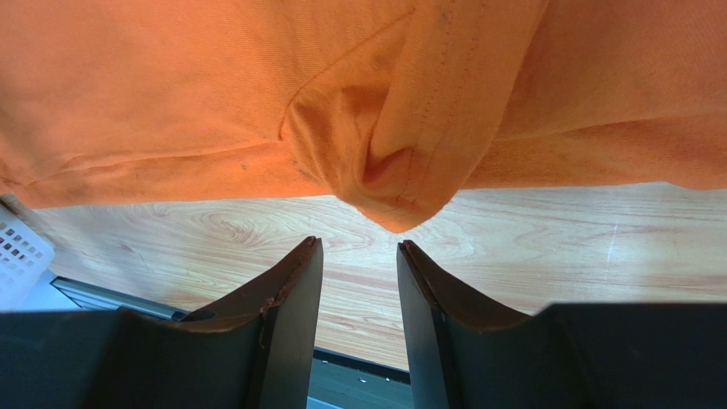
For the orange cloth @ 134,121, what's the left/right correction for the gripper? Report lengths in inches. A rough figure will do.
Left by 5 inches
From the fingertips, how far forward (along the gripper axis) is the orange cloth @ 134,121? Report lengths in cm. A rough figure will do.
9 centimeters
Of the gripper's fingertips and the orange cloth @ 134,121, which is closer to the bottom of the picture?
The gripper's fingertips
